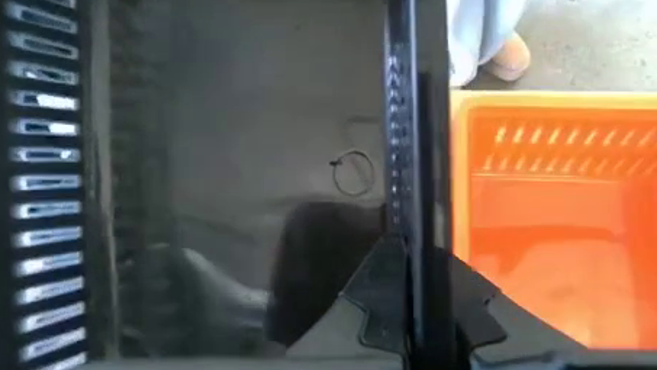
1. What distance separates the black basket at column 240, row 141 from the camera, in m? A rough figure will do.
Its depth is about 0.20 m.
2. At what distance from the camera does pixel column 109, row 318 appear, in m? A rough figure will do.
About 0.21 m from the camera.
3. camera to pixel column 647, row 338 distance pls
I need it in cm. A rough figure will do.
About 19 cm.
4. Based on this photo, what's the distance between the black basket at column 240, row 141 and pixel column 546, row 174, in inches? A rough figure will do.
Roughly 5 in.
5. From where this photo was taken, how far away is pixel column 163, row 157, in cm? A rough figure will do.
It's about 21 cm away.
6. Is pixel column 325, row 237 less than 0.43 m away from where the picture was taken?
yes
